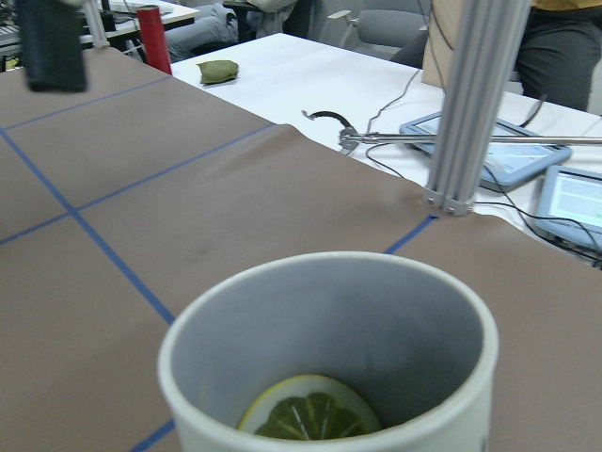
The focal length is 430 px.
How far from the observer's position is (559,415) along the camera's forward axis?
0.38m

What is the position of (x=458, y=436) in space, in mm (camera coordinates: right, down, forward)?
(53, 71, 145)

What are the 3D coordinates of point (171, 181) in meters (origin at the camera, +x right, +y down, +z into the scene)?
(-0.212, -0.071, 0.710)

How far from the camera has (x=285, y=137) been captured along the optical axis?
0.81m

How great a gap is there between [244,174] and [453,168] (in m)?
0.33

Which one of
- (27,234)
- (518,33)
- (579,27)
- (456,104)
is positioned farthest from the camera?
(579,27)

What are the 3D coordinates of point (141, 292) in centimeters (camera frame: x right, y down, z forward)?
(-19.1, 8.1, 51.9)

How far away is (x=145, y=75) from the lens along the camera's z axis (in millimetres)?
1099

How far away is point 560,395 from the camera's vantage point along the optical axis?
1.297ft

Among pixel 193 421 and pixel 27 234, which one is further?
pixel 27 234

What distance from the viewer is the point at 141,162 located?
76.1 cm

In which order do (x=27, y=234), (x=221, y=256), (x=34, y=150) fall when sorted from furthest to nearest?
(x=34, y=150) > (x=27, y=234) > (x=221, y=256)

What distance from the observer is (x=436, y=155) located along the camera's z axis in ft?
1.89

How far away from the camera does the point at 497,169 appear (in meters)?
0.82

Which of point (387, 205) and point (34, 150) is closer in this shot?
point (387, 205)

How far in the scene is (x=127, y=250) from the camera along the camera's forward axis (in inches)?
22.85

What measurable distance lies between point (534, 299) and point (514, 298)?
0.02m

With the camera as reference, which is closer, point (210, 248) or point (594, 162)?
point (210, 248)

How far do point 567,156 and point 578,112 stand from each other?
12.12 inches

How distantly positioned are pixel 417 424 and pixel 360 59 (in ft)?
4.69

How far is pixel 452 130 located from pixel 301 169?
0.26 m

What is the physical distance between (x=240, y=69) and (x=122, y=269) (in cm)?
102.6

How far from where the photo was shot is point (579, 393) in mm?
395
